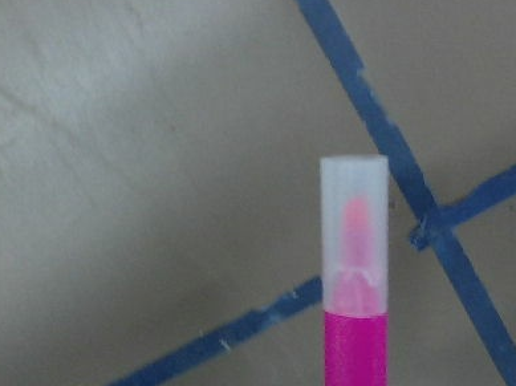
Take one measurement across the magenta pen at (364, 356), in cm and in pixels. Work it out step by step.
Real span ≈ 1.4 cm
Edges: (325, 356), (386, 356)
Span in pixels = 386 − 325 = 61 px
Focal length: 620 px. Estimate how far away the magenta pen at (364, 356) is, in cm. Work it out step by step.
Depth = focal length × real span / span in pixels = 620 × 1.4 / 61 = 14.2 cm
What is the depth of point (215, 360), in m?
0.251
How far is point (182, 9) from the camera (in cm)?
21.7
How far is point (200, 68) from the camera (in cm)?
22.2
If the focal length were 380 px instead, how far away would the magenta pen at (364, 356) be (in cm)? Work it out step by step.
Depth = focal length × real span / span in pixels = 380 × 1.4 / 61 = 8.7 cm
